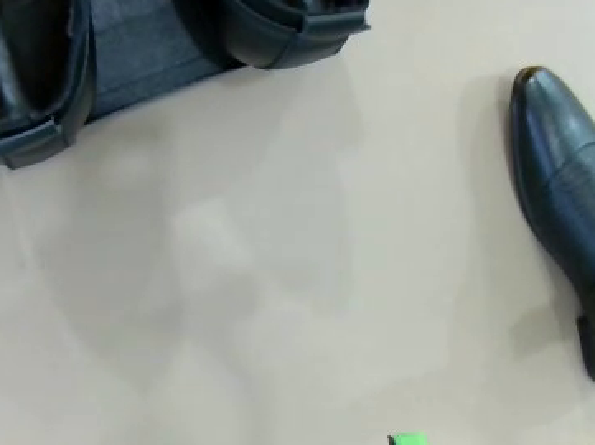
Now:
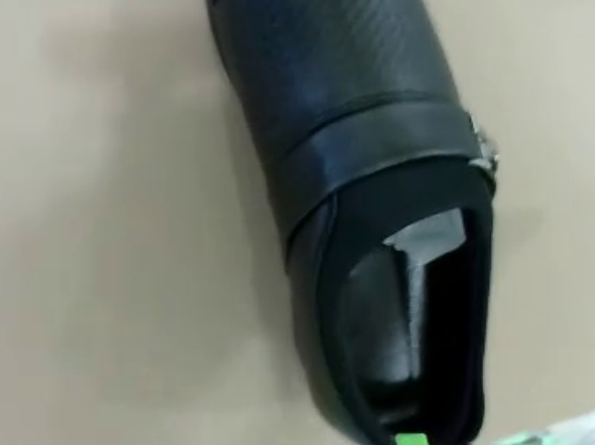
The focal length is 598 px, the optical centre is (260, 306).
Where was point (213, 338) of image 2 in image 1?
[547, 380]
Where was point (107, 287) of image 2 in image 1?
[497, 370]
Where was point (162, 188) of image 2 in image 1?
[514, 308]
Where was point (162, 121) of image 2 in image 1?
[508, 272]
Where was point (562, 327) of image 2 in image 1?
out of view
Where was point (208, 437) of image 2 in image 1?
[550, 437]
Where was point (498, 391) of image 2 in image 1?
out of view
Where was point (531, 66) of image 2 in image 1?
out of view
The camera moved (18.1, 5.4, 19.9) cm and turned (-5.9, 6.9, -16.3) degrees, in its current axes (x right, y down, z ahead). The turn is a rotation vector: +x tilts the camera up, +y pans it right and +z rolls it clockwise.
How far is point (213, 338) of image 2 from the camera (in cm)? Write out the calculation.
In image 1: (547, 380)
Lens distortion: too large to triangulate
Depth by eye ≈ 27.7 cm
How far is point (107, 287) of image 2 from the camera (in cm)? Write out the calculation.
In image 1: (497, 370)
Lens distortion: too large to triangulate
Depth by eye ≈ 25.6 cm
